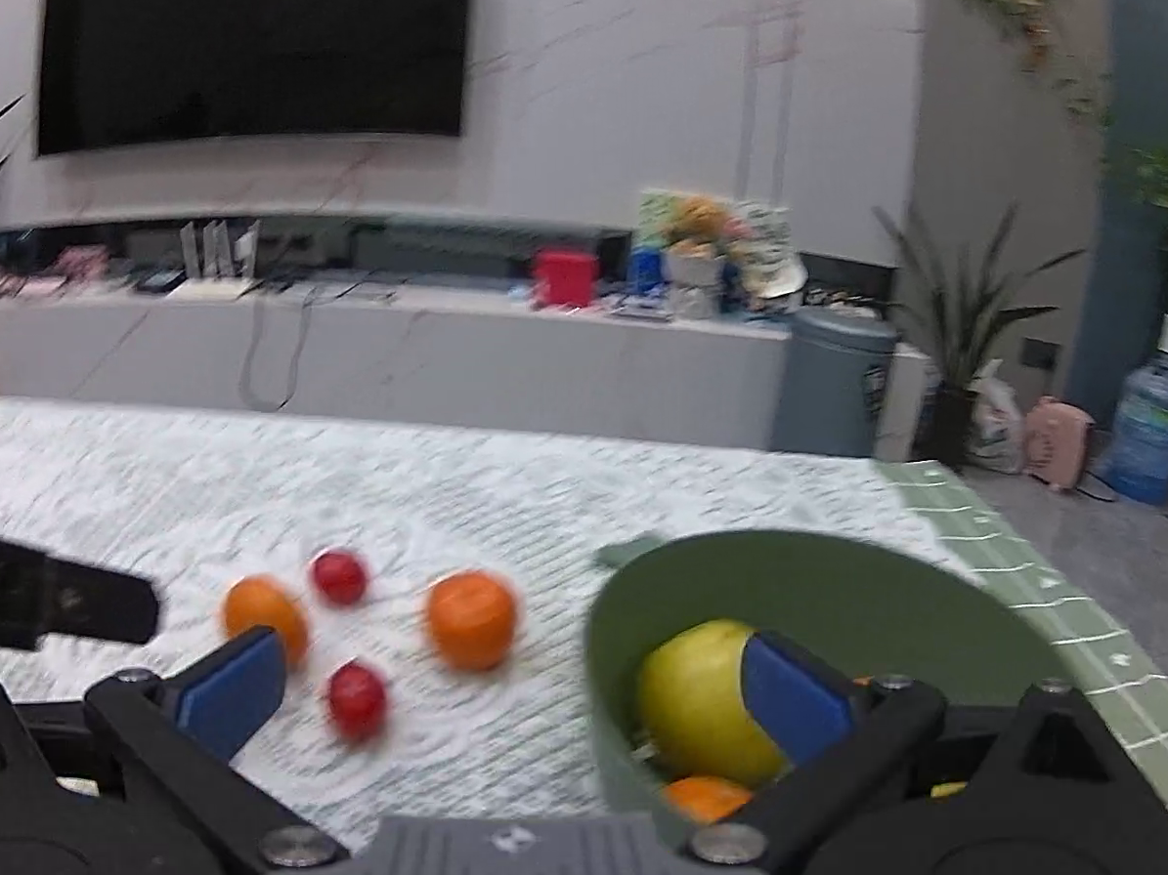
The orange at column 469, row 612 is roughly 4.2 centimetres across.
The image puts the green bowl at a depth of 30.3 centimetres.
